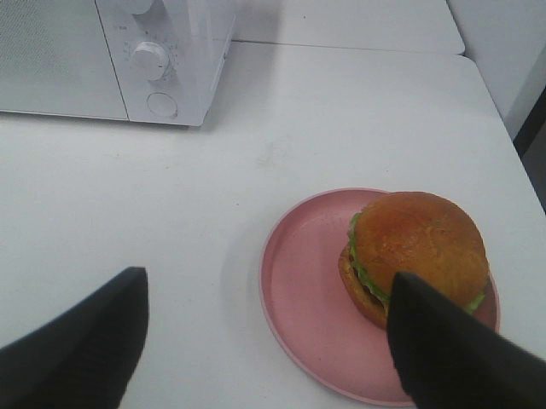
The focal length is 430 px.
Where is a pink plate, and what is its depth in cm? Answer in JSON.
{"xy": [299, 297], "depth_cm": 37.4}
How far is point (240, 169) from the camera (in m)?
0.49
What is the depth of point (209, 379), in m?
0.33
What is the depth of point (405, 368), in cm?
11.1
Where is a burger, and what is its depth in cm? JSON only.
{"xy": [419, 256], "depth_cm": 29.7}
